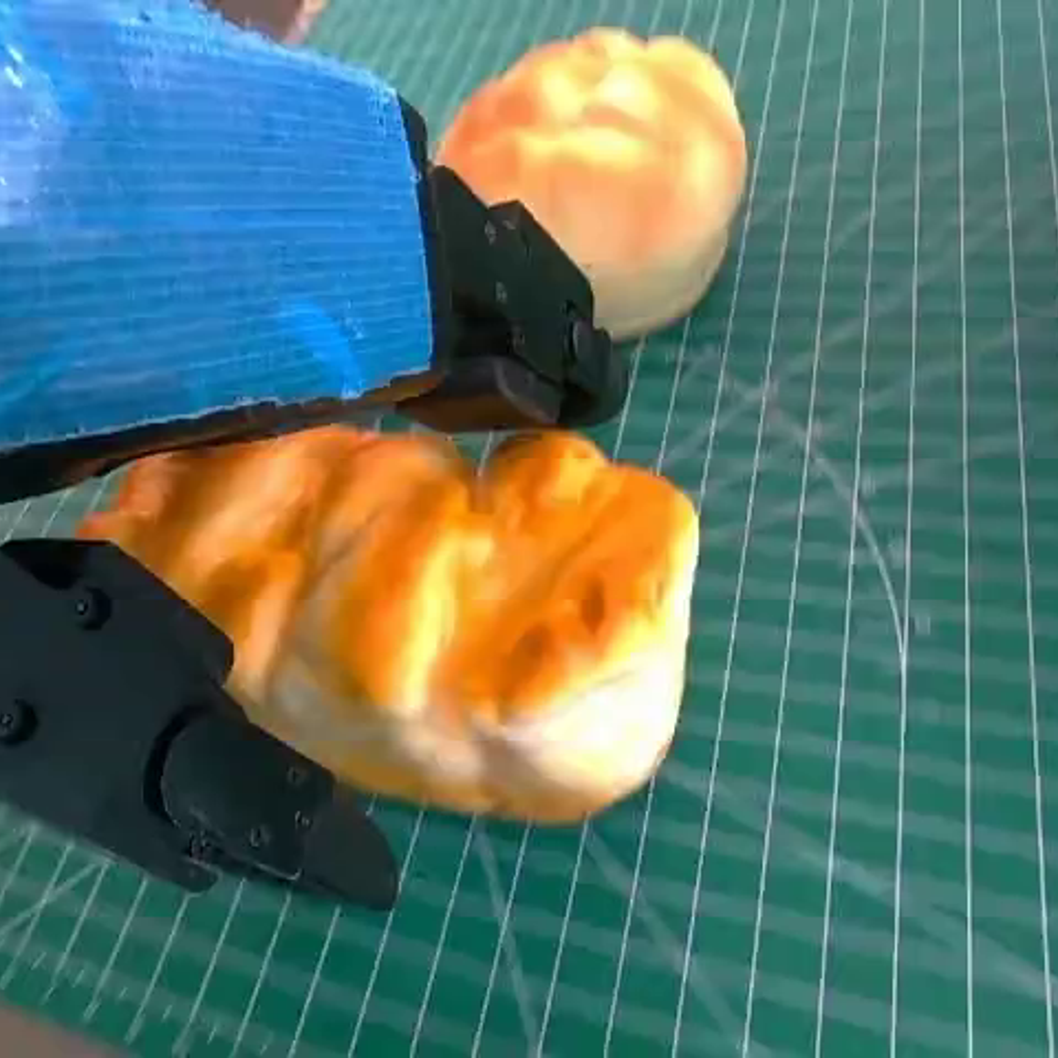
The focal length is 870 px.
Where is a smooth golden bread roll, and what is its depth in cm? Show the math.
Position in the image: (609, 131)
Edge pixels: (523, 58), (722, 257)
Size in the image = √((722 − 523)² + (257 − 58)²) = 281 px
True size ≈ 6.3 cm
Distance from the camera = focal length × true size ÷ size in the image = 870 × 6.3 ÷ 281 = 19.5 cm
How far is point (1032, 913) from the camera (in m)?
0.124
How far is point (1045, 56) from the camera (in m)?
0.224
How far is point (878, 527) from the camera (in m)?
0.162
